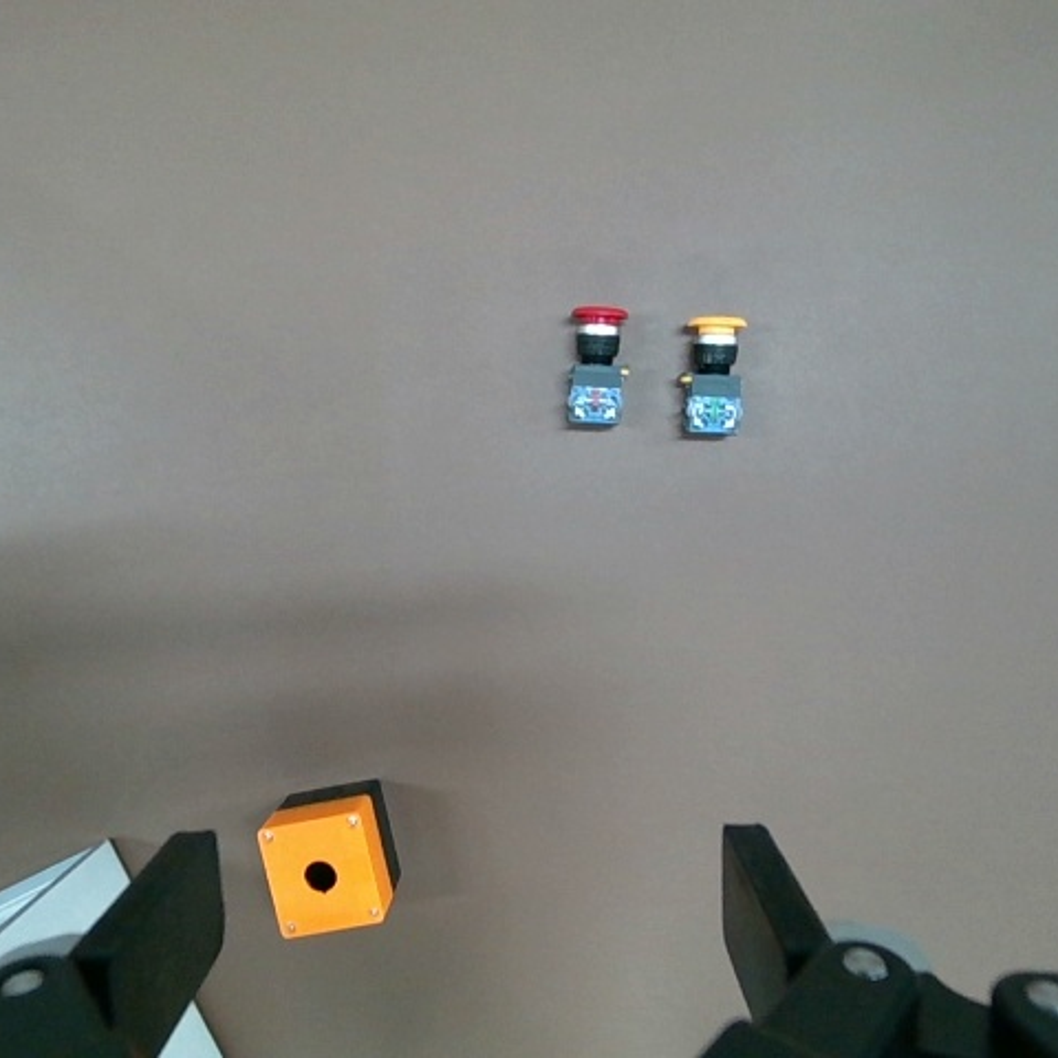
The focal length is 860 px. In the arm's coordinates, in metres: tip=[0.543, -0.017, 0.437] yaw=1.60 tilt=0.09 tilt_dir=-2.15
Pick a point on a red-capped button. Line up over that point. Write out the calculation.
Red-capped button: pixel (589, 314)
Spot straight below the gripper: (551, 576)
Gap right in the image ≈ 0.028 m
Gap up in the image ≈ 0.176 m
Image right, in the arm's axes = (cos(yaw), sin(yaw)) = (cos(1.60), sin(1.60)) = (-0.029, 1.000)
Image up, in the arm's axes = (-sin(yaw), cos(yaw)) = (-1.000, -0.029)
Move = gap right × image right + gap up × image up = 0.028 × (-0.029, 1.000) + 0.176 × (-1.000, -0.029) = (-0.177, 0.023) m
Goal = tip + move = (0.543, -0.017) + (-0.177, 0.023) = (0.366, 0.006) m
Distance to move = √((-0.177)² + 0.023²) = 0.178 m
Already lined up (within 0.02 m)? 0.178 ≥ 0.02, so no
